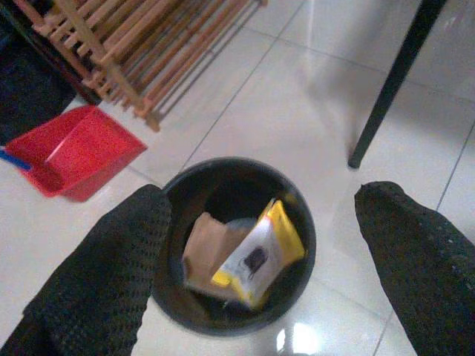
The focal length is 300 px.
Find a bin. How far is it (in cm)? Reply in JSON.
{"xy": [76, 151], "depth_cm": 80.5}
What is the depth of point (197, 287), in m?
0.538
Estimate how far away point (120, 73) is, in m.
0.606
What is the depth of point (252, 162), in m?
0.456
